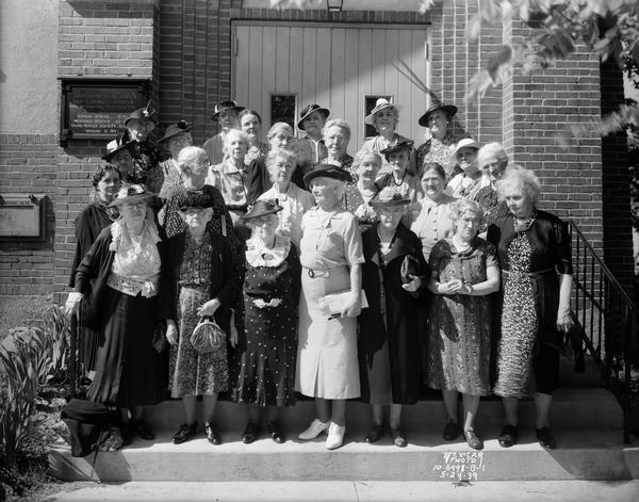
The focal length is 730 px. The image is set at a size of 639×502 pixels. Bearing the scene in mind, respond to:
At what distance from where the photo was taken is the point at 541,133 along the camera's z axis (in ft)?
24.6

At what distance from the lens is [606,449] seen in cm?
501

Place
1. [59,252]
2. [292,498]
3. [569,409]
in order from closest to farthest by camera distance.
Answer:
[292,498]
[569,409]
[59,252]

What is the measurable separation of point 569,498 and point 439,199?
2.20 metres

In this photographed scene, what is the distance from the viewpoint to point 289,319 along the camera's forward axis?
5000mm

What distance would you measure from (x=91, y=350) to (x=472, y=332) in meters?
2.69

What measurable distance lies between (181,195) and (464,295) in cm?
212

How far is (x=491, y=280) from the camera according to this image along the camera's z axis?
4902 mm

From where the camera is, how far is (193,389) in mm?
4938

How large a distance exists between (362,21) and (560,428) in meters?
4.89

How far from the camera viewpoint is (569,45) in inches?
101

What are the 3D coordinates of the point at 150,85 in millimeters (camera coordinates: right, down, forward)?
(-1723, -1685, 7430)

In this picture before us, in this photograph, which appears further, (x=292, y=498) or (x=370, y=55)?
(x=370, y=55)

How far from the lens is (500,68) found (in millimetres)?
2578

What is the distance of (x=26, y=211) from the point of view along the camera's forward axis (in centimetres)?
755

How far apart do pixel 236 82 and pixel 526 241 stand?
14.0ft

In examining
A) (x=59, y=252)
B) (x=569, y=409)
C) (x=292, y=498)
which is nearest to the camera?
(x=292, y=498)

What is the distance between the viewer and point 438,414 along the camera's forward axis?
209 inches

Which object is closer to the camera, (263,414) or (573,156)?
(263,414)

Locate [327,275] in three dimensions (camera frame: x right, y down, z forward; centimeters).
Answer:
(5, 17, 492)

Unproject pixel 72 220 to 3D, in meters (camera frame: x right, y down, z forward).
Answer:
(-2.49, -0.31, 7.36)

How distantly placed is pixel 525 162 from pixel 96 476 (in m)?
5.07
